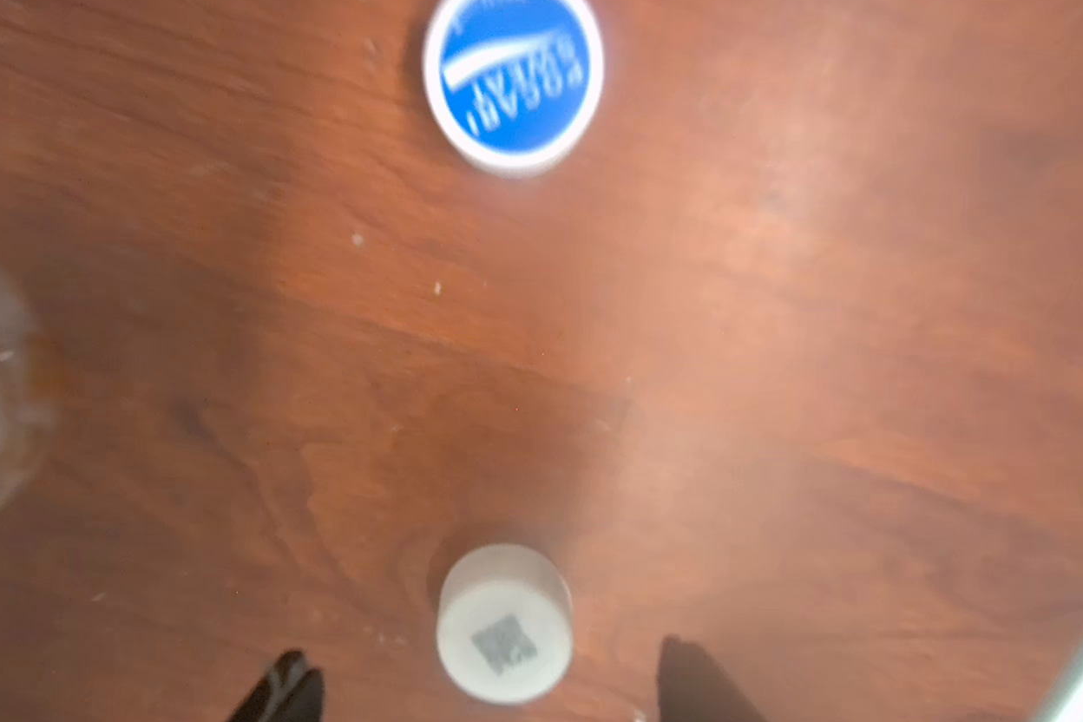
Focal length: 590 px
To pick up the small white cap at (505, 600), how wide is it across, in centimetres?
Roughly 2.9 cm.
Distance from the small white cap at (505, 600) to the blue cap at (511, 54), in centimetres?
Roughly 10.0 cm.
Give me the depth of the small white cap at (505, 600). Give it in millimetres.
Roughly 124 mm.
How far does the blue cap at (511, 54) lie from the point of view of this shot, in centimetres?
Roughly 10.1 cm.
